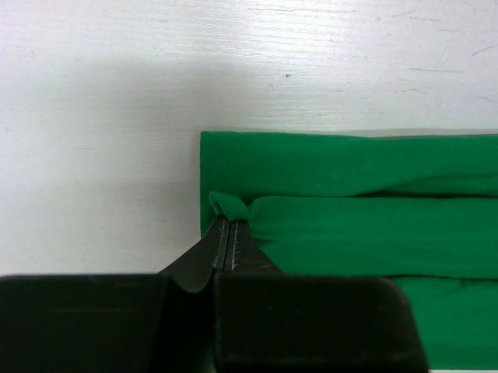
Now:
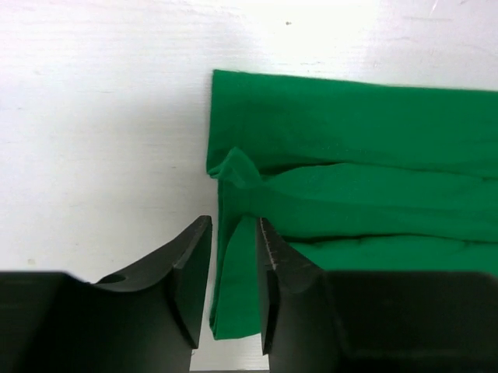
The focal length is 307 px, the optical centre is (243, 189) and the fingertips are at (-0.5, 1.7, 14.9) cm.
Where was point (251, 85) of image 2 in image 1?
[244, 143]
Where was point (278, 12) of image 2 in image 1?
[277, 64]
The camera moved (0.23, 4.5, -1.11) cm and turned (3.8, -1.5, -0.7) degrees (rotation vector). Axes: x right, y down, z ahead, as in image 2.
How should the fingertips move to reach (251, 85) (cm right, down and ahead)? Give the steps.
Same point in image 1: (244, 143)
Lens distortion: small
With the camera's turn undone = (244, 143) rotated by (-3.8, 1.5, 0.7) degrees = (252, 164)
Disparity in y = 164 - 85 = 79 px
Pixels from centre = 164 - 189 = -25 px
Depth = (focal length * move down - pixels from centre * move ahead) / disparity = (307 * 4.5 - (-25) * (-1.11)) / 79 = (1381.5 - 27.75) / 79 = 1353.75 / 79 = 17.1 cm
Right of the camera = (x - centre x) * depth / focal length = (251 - 243) * 17.1 / 307 = 0.4 cm
Down from the camera = (y - centre y) * depth / focal length = (85 - 189) * 17.1 / 307 = -5.8 cm
From the fingertips = (right, down, depth) - fingertips = (0.4, -5.8, 17.1) - (-0.5, 1.7, 14.9) = (0.9, -7.5, 2.2) cm
Is that point where the fingertips would close? no
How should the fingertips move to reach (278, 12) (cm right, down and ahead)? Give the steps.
Same point in image 1: (277, 64)
Lens distortion: small
With the camera's turn undone = (277, 64) rotated by (-3.8, 1.5, 0.7) degrees = (286, 87)
Disparity in y = 87 - 12 = 75 px
Pixels from centre = 87 - 189 = -102 px
Depth = (focal length * move down - pixels from centre * move ahead) / disparity = (307 * 4.5 - (-102) * (-1.11)) / 75 = (1381.5 - 113.22) / 75 = 1268.28 / 75 = 16.9 cm
Right of the camera ~ 2.0 cm
Down from the camera ~ -9.9 cm
From the fingertips = (right, down, depth) - fingertips = (2.0, -9.9, 16.9) - (-0.5, 1.7, 14.9) = (2.5, -11.6, 2.0) cm
Is that point where the fingertips would close? no
